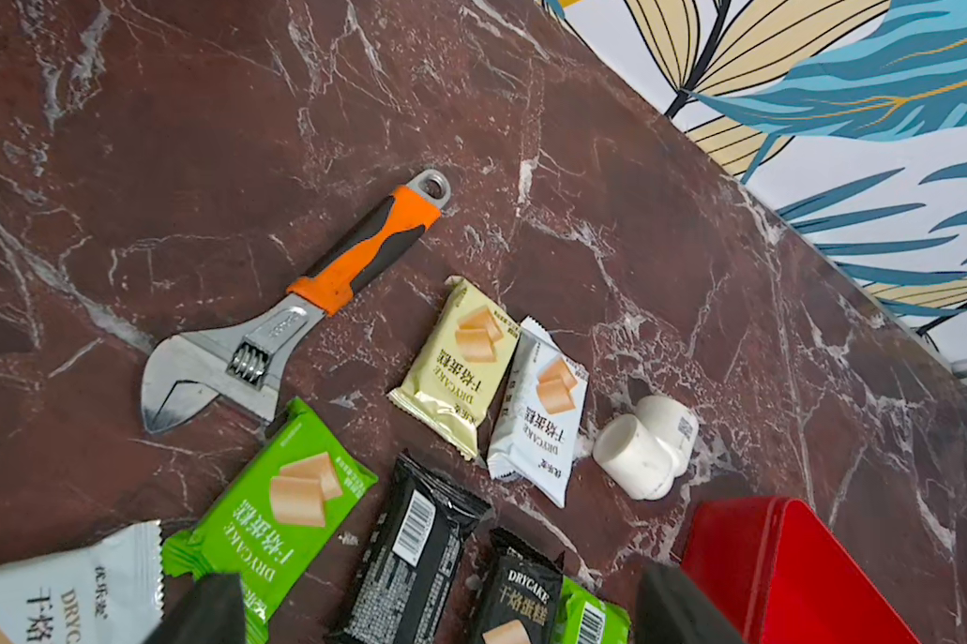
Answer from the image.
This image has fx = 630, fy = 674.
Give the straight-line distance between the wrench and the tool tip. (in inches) Roughly 7.5 inches.
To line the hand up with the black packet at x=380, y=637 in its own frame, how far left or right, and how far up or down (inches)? 0.9 inches left, 6.6 inches down.
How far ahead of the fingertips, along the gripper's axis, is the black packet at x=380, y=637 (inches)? Approx. 4.0 inches.
